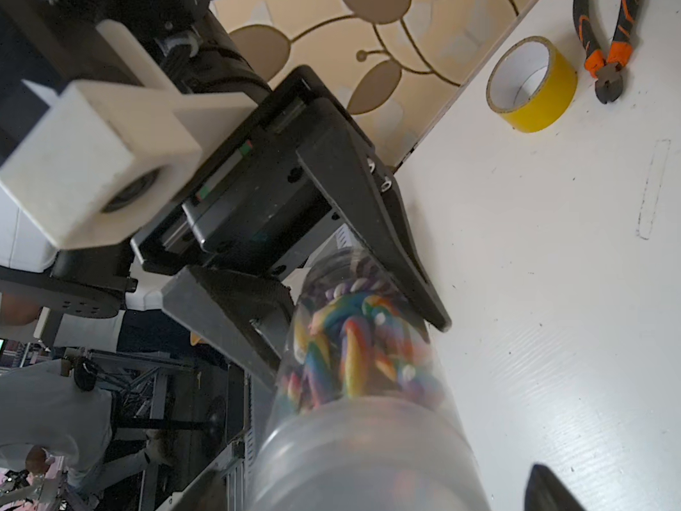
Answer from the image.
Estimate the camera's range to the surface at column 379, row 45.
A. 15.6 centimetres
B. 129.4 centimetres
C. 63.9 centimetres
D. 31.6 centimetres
C. 63.9 centimetres
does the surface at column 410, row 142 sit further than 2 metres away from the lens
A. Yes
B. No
B. No
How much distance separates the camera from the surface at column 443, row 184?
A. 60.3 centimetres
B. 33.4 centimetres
A. 60.3 centimetres
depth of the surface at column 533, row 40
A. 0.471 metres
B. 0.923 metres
A. 0.471 metres
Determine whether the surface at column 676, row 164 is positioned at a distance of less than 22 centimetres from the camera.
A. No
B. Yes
A. No
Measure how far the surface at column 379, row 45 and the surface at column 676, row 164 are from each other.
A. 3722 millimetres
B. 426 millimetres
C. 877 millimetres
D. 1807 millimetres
B. 426 millimetres
